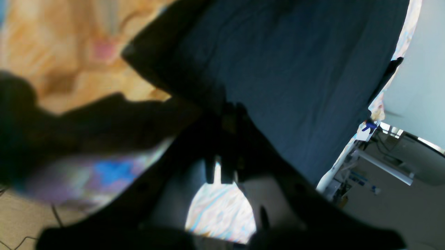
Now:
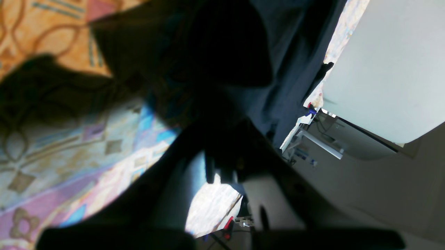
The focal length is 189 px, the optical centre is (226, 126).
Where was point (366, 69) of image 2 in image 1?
[442, 74]
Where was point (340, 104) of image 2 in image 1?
[409, 116]
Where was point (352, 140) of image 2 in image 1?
[425, 162]
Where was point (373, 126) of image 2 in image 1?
out of view
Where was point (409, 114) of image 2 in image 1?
out of view
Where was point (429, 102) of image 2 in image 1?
out of view
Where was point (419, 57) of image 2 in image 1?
out of view
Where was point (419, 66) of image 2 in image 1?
out of view
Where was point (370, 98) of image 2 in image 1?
out of view
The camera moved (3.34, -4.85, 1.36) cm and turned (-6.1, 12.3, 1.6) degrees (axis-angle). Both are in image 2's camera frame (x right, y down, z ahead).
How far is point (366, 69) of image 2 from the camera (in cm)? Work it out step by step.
Match in image 1: (442, 74)
Lens distortion: too large to triangulate
Depth by eye ≈ 75.8 cm
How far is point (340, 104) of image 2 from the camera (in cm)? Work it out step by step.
Match in image 1: (409, 116)
Lens distortion: small
Without the rotation = (409, 116) rotated by (6.1, -12.3, -1.6) degrees = (344, 95)
Disparity in y = 95 - 104 = -9 px, too small to triangulate
Depth by eye ≈ 99.3 cm
